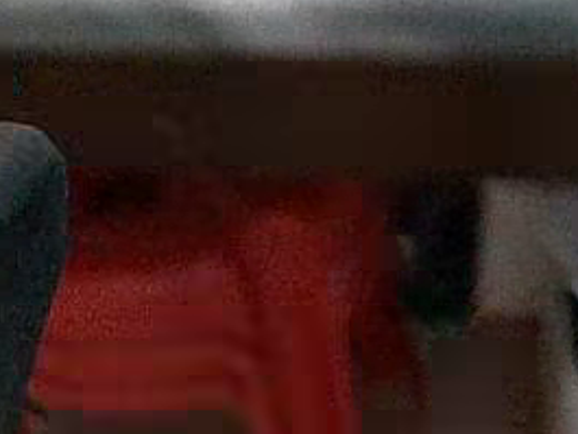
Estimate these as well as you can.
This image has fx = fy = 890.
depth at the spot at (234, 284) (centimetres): 51.0
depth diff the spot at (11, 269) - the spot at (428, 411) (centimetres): -89.2
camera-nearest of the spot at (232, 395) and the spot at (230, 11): spot at (230, 11)
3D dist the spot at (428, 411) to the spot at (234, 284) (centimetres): 52.8
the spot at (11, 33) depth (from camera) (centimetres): 22.8
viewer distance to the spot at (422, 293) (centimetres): 101.8
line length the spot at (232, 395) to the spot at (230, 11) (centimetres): 38.2
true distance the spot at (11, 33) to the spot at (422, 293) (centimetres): 83.3
